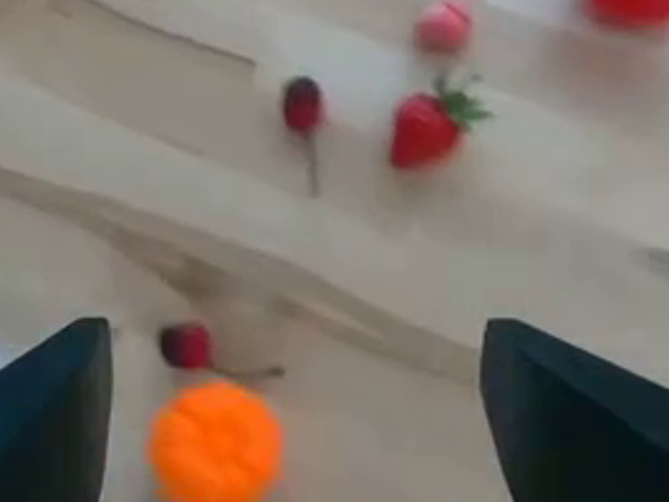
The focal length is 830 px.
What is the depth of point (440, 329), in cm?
35.4
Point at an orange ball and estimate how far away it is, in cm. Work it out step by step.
Location: (213, 445)
Opposite edges: (150, 449), (284, 449)
Size in the image = 284 - 150 = 134 px
Physical size ~ 5.1 cm
Distance = focal length * physical size / size in the image = 830 * 5.1 / 134 = 31.6 cm
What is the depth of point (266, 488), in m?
0.34
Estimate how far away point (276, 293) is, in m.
0.37
